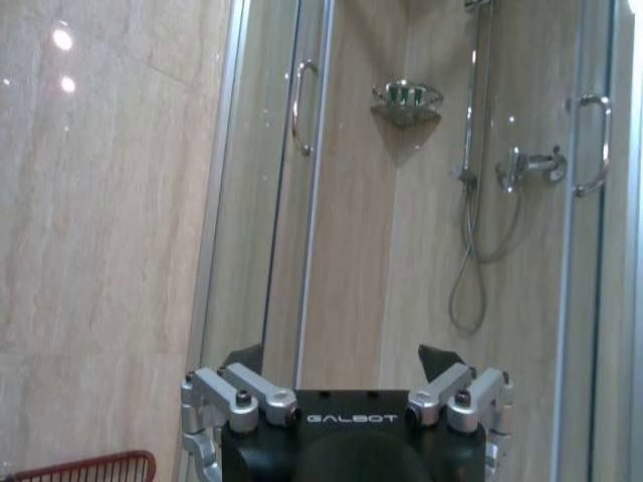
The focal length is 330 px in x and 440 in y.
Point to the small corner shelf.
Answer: (406,101)
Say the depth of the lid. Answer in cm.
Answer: Not visible.
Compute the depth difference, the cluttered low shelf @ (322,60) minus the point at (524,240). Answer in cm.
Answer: No cluttered low shelf in view.
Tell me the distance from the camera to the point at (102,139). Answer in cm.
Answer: 83.7
